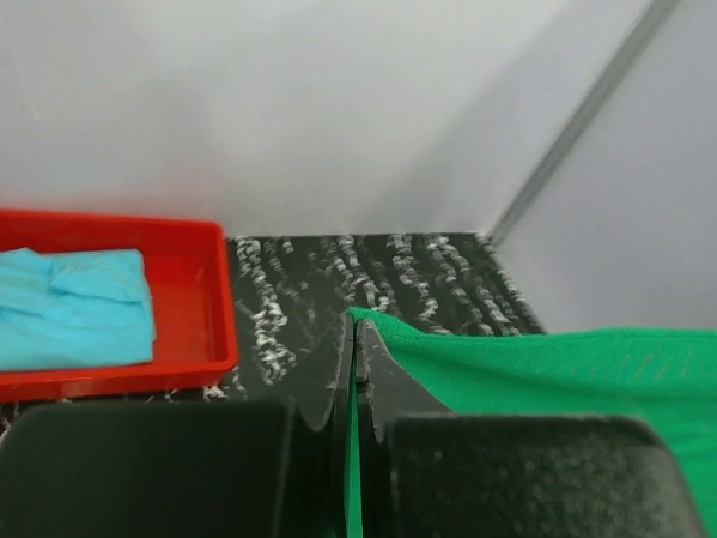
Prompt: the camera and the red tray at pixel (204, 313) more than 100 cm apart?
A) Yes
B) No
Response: B)

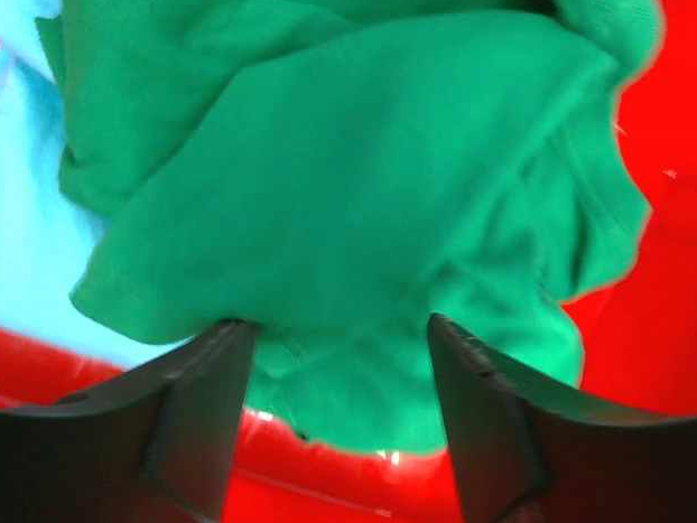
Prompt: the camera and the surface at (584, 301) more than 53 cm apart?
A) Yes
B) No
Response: B)

